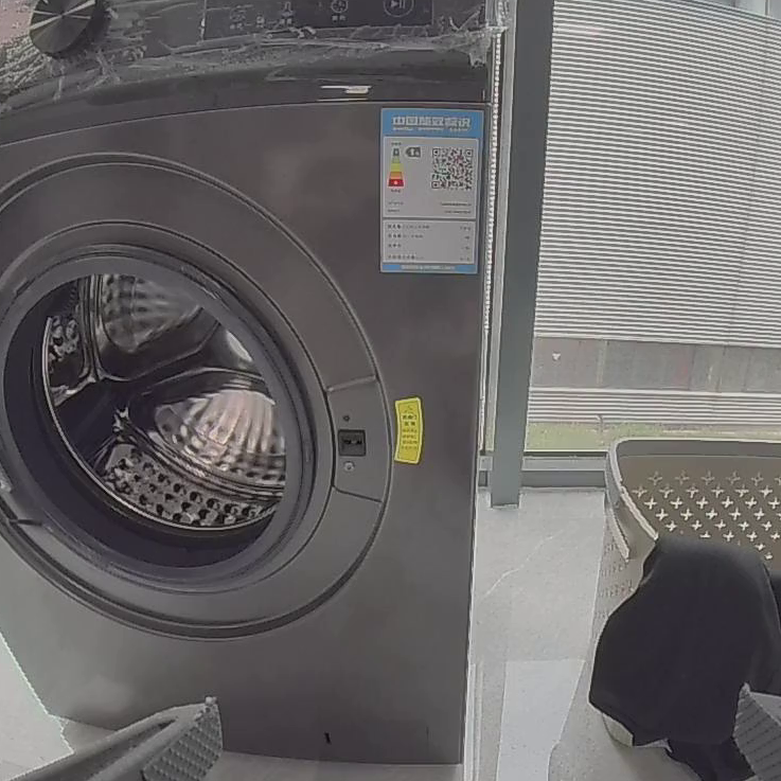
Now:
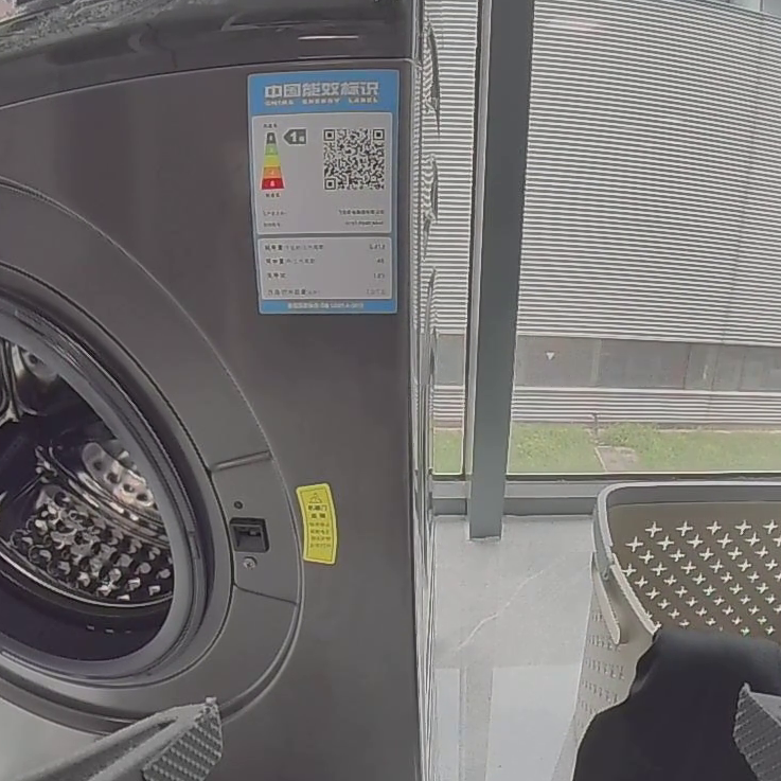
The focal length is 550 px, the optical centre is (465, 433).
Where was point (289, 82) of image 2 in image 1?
[410, 115]
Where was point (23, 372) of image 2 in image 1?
[109, 346]
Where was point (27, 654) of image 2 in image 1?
[128, 567]
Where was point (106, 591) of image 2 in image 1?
[196, 519]
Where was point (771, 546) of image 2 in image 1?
[759, 497]
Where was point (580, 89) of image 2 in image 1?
[585, 92]
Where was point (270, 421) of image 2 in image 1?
[380, 351]
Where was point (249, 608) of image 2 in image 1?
[342, 508]
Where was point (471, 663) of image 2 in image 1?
[495, 608]
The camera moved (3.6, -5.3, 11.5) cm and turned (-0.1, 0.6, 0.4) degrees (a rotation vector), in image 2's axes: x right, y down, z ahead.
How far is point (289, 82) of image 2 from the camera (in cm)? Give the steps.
Match in image 1: (410, 115)
Lens distortion: too large to triangulate
Estimated depth ~ 20.7 cm
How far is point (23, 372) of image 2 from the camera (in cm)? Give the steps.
Match in image 1: (109, 346)
Lens distortion: too large to triangulate
Estimated depth ~ 57.6 cm
